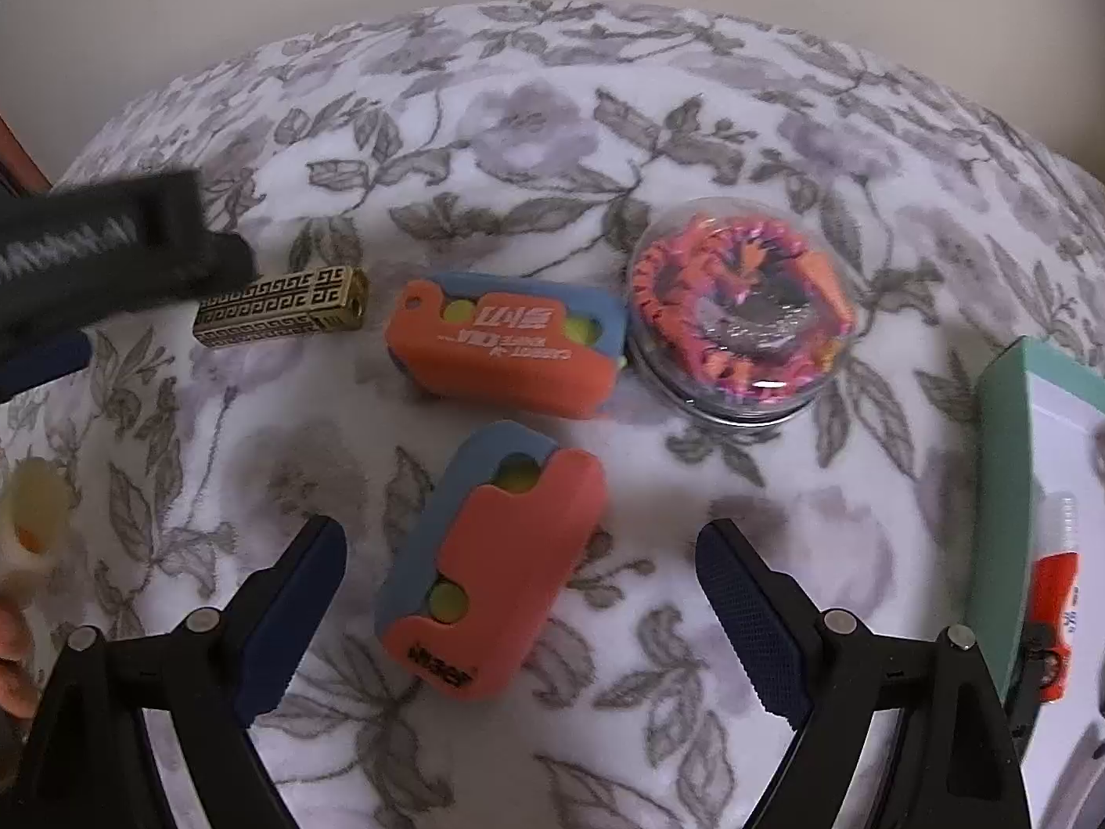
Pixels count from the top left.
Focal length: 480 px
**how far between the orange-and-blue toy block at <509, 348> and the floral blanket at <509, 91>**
Roughly 16.8 cm in a straight line.

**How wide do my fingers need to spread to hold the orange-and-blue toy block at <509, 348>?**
Somewhere near 4.0 cm.

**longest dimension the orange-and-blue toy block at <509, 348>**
It measures roughly 7.1 cm.

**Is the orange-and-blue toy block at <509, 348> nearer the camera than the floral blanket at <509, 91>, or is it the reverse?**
The orange-and-blue toy block, it seems.

